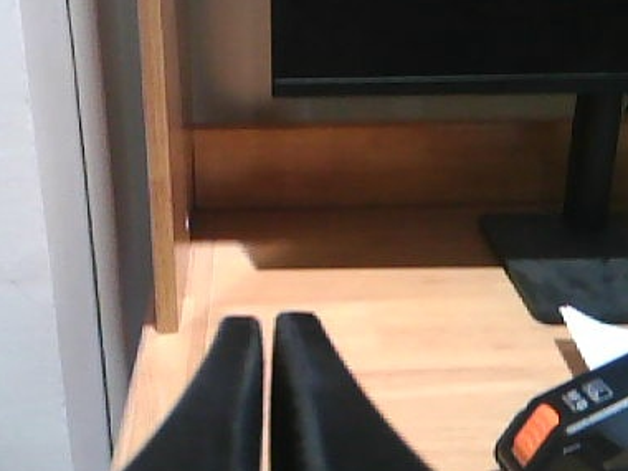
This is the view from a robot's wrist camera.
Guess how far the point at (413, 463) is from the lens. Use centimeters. 8.1
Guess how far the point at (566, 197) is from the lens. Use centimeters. 72.5
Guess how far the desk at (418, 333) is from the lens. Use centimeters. 56.6
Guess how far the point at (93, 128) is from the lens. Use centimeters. 63.9
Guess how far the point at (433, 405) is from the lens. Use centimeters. 49.4
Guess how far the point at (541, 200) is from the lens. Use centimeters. 78.0
